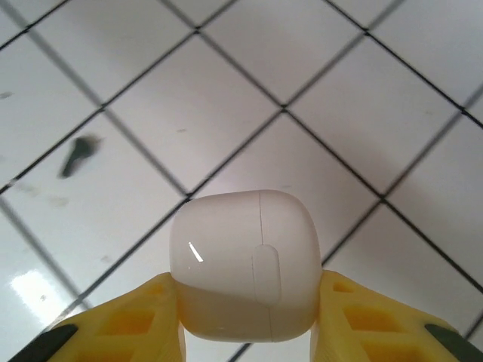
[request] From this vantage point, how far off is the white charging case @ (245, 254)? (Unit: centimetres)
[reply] 7.9 cm
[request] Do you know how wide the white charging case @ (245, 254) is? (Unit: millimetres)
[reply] 41 mm
